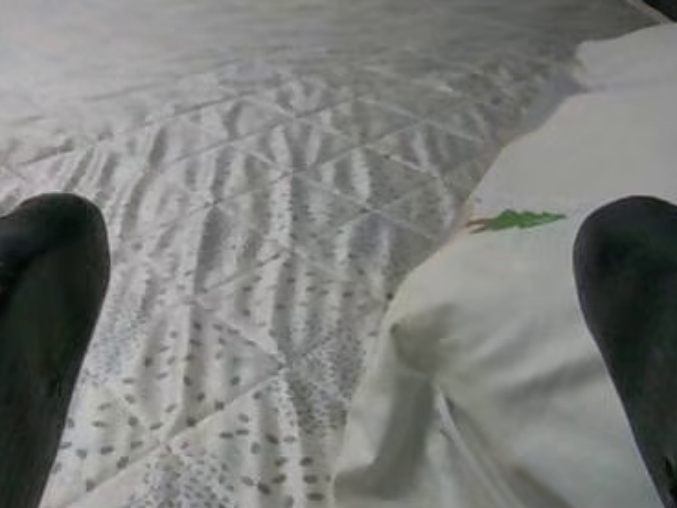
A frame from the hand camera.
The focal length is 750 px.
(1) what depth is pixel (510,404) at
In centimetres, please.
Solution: Its depth is about 35.5cm.
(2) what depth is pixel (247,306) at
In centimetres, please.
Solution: Its depth is about 53.8cm.
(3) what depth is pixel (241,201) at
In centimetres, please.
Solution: Its depth is about 65.8cm.
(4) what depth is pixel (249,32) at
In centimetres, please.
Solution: Its depth is about 104.5cm.
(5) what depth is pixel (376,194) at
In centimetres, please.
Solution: Its depth is about 67.6cm.
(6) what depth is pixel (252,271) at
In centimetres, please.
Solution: Its depth is about 57.3cm.
